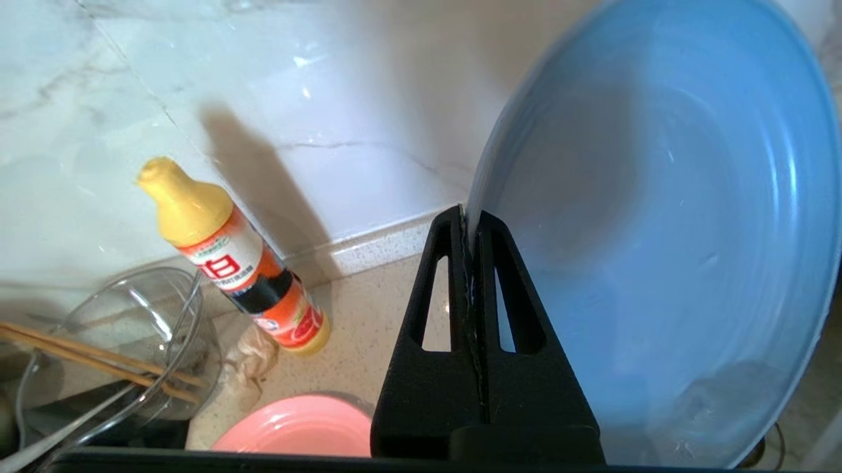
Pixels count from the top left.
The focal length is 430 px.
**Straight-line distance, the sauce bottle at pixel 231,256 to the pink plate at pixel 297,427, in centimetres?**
My estimate is 17.5 centimetres.

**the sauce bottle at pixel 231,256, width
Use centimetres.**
Somewhere near 5.0 centimetres.

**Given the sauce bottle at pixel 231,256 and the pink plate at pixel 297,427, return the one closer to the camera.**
Looks like the sauce bottle.

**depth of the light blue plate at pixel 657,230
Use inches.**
Estimated at 7.1 inches.

